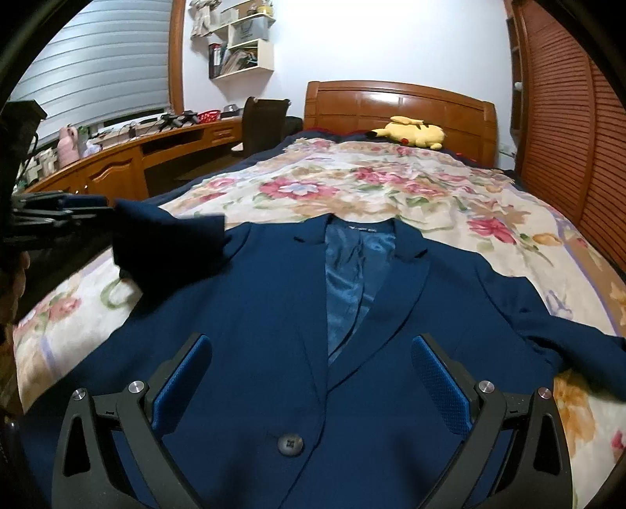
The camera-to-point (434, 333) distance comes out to 0.214 metres.
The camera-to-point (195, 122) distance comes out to 1.370 metres.
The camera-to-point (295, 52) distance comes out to 1.447 metres.
